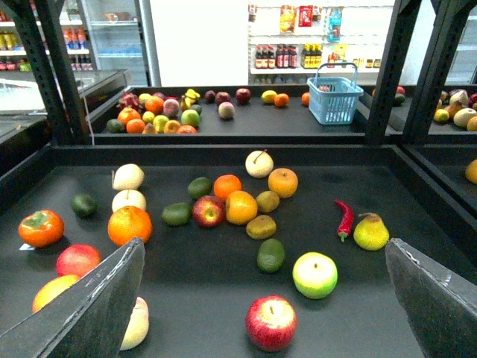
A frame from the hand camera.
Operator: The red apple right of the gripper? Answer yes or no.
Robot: yes
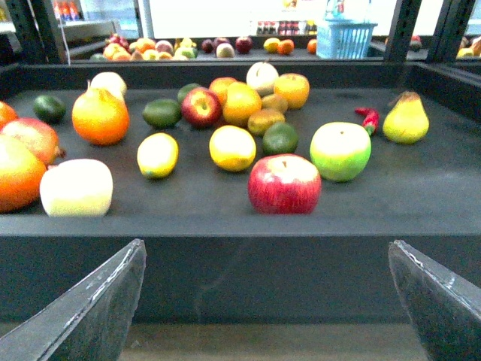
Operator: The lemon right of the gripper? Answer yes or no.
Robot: no
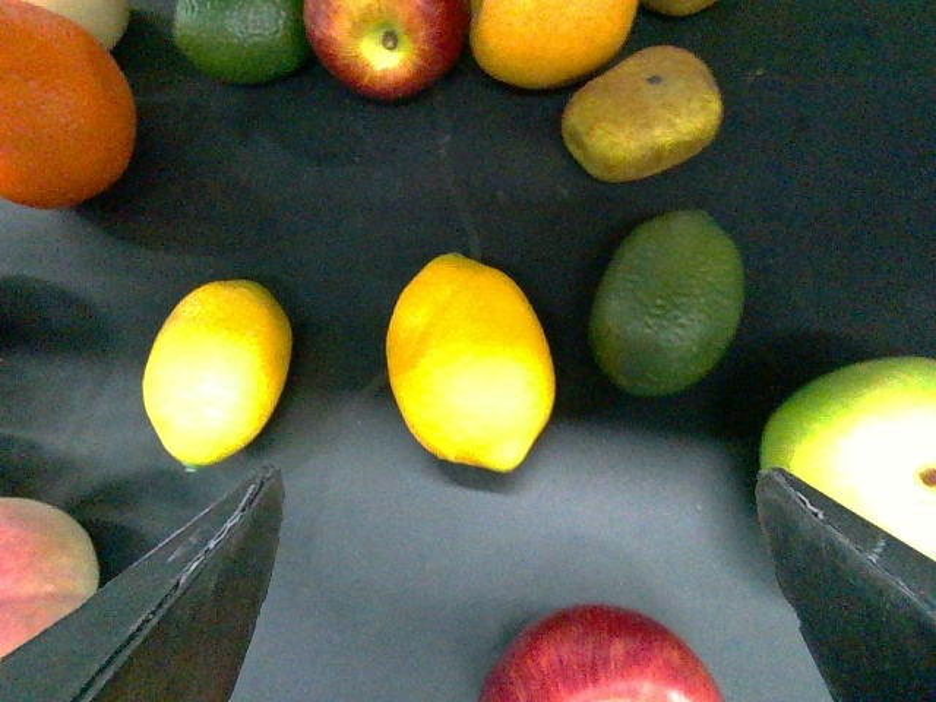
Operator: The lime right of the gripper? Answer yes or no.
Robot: yes
